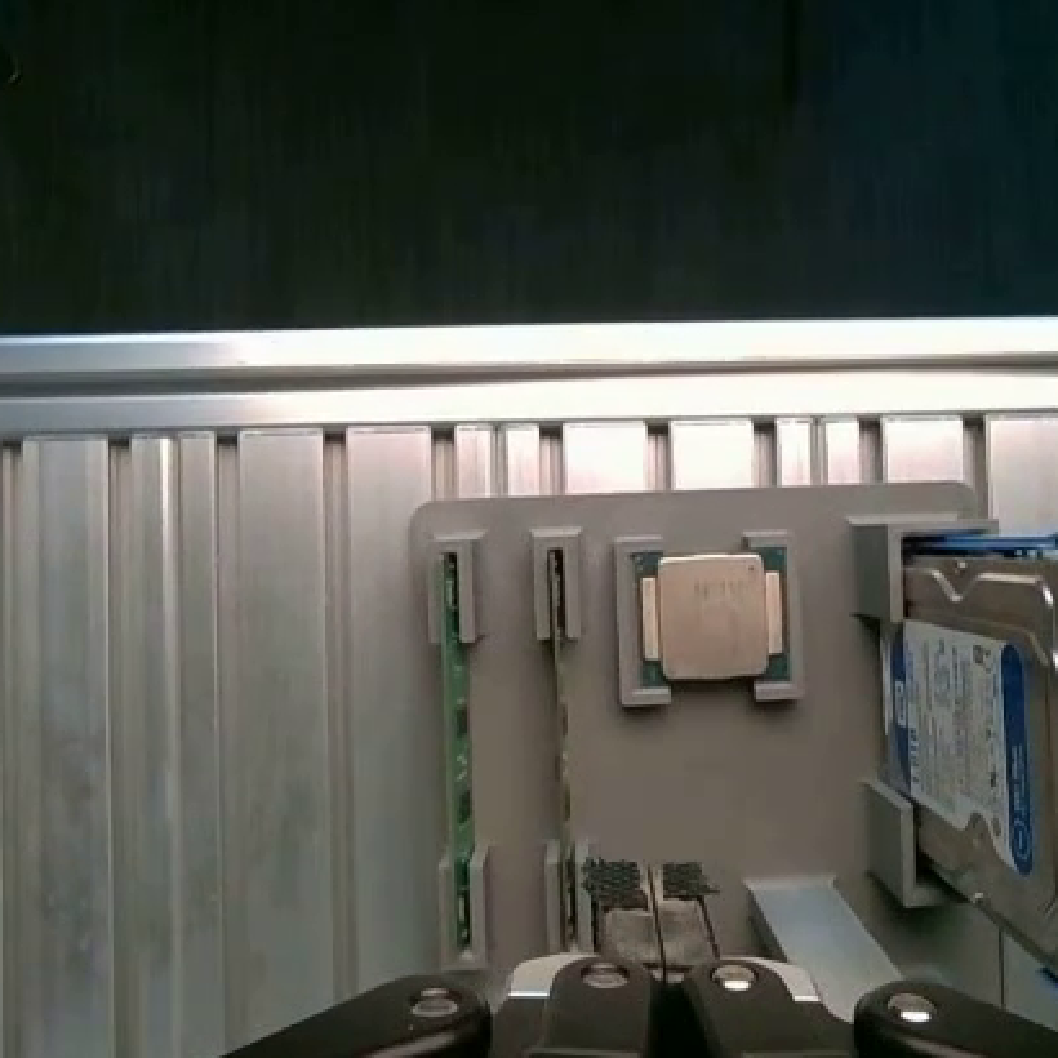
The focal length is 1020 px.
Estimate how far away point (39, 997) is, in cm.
36.3
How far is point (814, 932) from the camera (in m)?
0.321
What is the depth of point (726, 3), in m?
1.263
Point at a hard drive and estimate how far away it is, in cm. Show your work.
Location: (1051, 796)
Edges: (1026, 553), (1046, 965)
Size in the image = sqrt((1046 - 1026)^2 + (965 - 553)^2) = 412 px
Physical size: about 10.1 cm
Depth = focal length * physical size / size in the image = 1020 * 10.1 / 412 = 25.0 cm
